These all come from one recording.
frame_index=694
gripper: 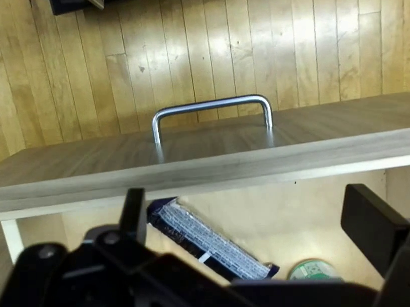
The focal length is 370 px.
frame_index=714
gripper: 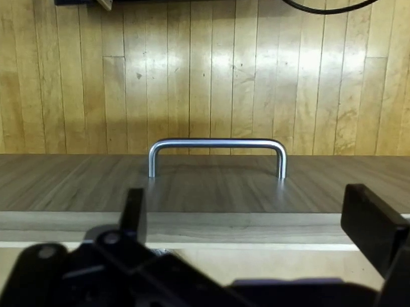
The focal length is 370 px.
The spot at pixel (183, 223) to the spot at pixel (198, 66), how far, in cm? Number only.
83.2
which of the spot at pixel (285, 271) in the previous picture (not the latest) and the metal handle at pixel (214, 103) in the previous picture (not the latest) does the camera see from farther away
spot at pixel (285, 271) in the previous picture (not the latest)
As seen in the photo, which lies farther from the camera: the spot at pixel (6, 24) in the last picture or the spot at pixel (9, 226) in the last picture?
spot at pixel (6, 24) in the last picture
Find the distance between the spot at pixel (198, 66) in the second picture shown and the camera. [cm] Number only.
100.1
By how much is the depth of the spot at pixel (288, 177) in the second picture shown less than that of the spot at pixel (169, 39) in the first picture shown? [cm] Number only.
73.8
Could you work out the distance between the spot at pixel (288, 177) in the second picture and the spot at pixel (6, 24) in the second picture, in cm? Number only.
95.1
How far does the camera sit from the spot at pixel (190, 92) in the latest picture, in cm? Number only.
101.4
